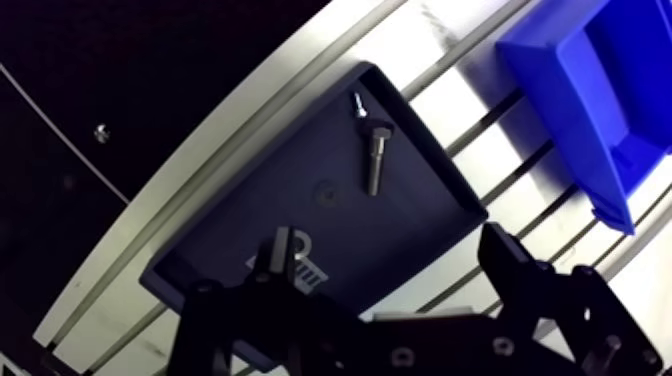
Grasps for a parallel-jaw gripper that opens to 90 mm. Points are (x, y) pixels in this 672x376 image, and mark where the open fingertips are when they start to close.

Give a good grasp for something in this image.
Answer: [[346, 151], [400, 160]]

